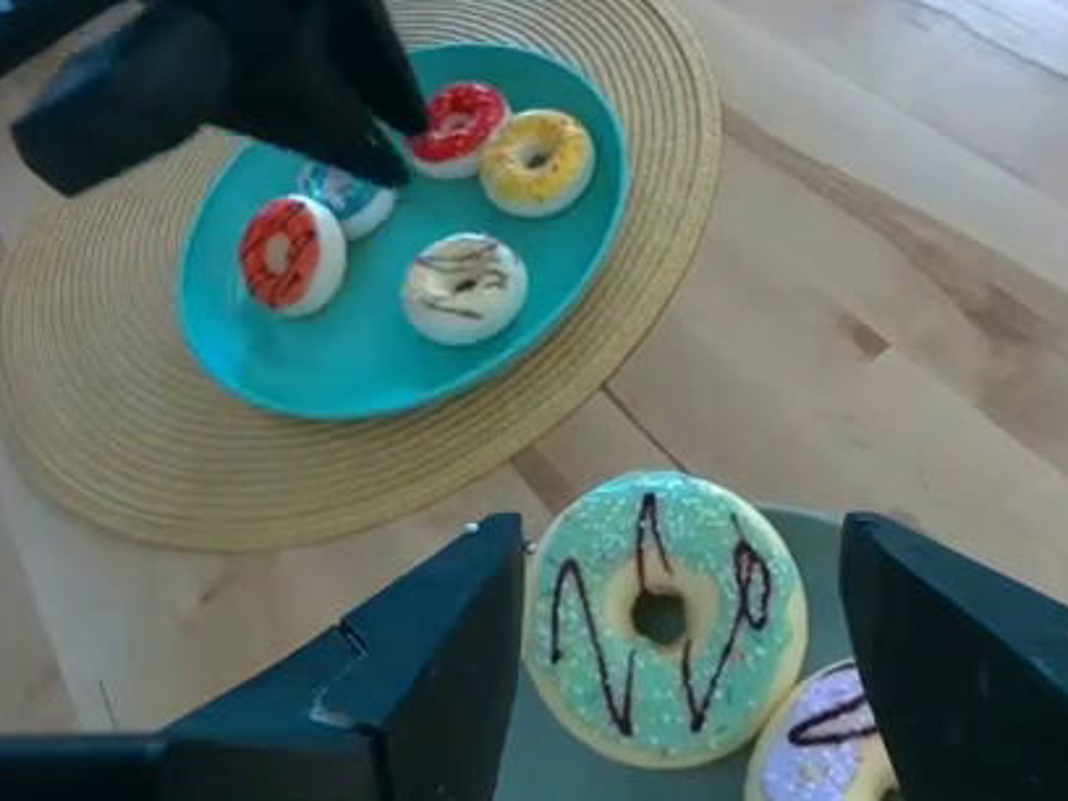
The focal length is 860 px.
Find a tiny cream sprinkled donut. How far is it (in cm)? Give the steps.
Position in the image: (537, 153)
Edge pixels: (482, 163), (592, 163)
Apparent size = 592 - 482 = 110 px
Actual size ≈ 4.7 cm
Depth = focal length × actual size / apparent size = 860 × 4.7 / 110 = 36.7 cm
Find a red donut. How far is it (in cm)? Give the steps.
Position in the image: (469, 106)
Edge pixels: (431, 173), (483, 85)
Apparent size = √((483 - 431)² + (173 - 85)²) = 102 px
Actual size ≈ 4.8 cm
Depth = focal length × actual size / apparent size = 860 × 4.8 / 102 = 40.5 cm
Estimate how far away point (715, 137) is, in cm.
37.2
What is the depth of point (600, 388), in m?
0.324
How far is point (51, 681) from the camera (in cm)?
31.7
